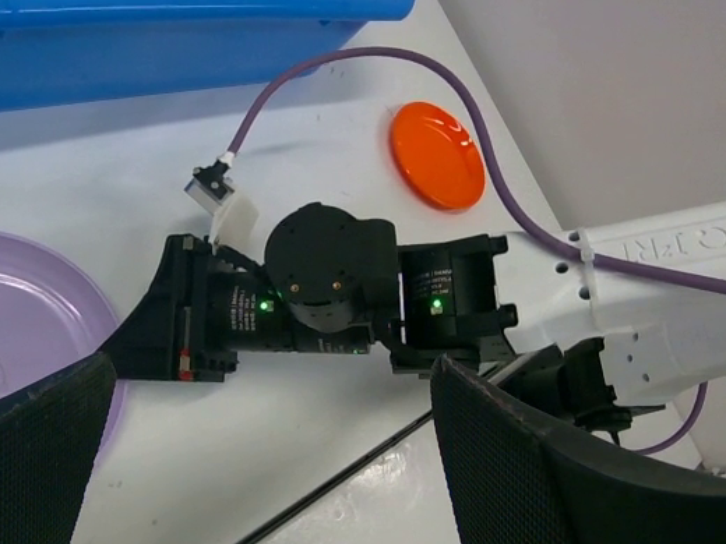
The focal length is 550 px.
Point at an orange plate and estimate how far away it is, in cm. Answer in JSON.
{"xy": [437, 156], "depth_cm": 69.1}
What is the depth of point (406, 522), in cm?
49.8
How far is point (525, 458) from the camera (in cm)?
8.7
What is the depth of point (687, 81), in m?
0.653
